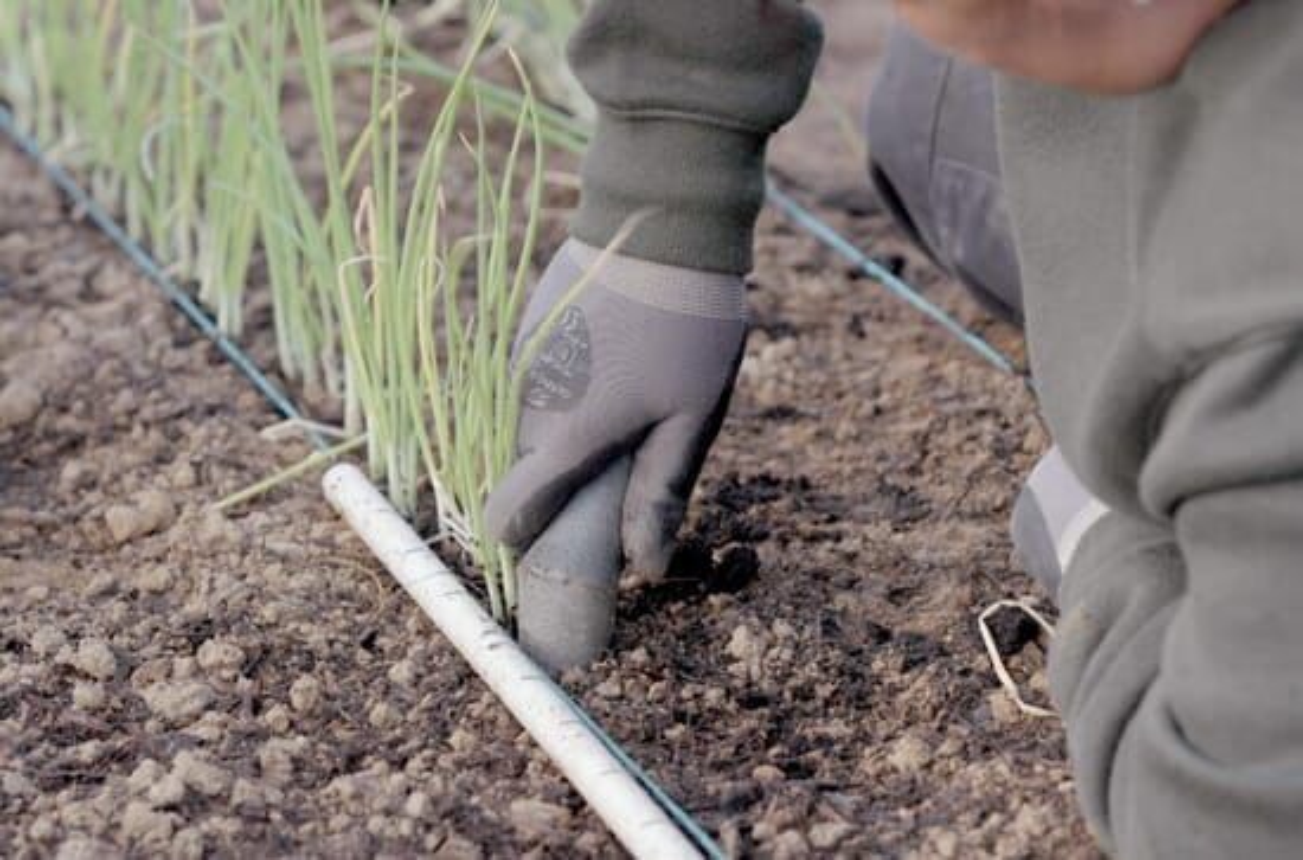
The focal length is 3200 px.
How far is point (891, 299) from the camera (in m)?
2.027
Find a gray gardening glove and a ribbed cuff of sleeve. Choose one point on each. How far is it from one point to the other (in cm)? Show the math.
Gray gardening glove: pixel (621, 394), depth: about 157.6 cm
Ribbed cuff of sleeve: pixel (674, 190), depth: about 157.3 cm
Difference in the image plane: about 10.3 cm
Depth difference = 157.6 - 157.3 = 0.3 cm
Straight-line distance = sqrt(difference in the image plane^2 + depth difference^2) = sqrt(10.3^2 + 0.3^2) = 10.3 cm
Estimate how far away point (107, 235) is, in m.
2.096
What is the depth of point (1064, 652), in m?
1.408
